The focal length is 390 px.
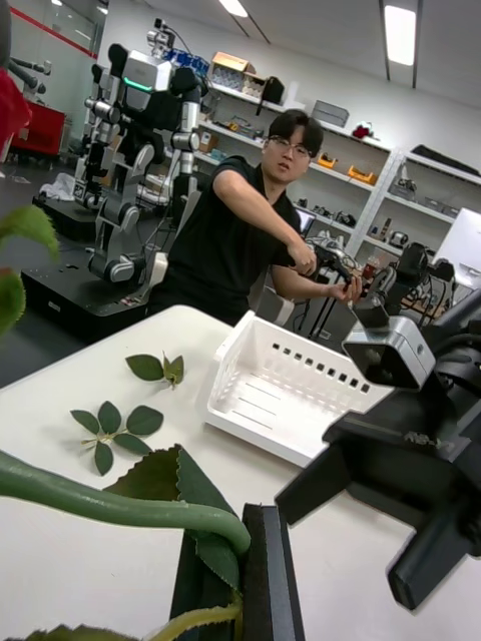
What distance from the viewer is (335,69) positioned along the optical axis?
17.512ft

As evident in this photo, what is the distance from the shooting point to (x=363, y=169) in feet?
17.215

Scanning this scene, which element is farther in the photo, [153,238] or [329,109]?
[329,109]

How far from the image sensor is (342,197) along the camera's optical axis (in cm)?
540.8

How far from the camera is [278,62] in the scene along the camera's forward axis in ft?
18.375

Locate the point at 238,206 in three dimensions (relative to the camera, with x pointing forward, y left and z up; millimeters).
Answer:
(1212, -2, 352)

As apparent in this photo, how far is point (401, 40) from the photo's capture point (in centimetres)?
404.3

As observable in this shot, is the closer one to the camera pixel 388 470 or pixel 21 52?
pixel 388 470

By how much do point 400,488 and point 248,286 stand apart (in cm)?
123.5

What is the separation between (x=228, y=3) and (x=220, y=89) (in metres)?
1.033

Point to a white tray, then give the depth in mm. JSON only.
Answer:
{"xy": [290, 386], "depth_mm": 810}

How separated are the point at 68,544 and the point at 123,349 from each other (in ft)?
1.299

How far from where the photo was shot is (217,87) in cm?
573.5

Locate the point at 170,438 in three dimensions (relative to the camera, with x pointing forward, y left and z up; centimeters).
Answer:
(56.8, 9.7, -17.0)

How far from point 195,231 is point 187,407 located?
0.864m

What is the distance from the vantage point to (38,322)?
2124mm

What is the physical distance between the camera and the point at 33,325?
6.821ft

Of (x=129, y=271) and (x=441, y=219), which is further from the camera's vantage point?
(x=441, y=219)
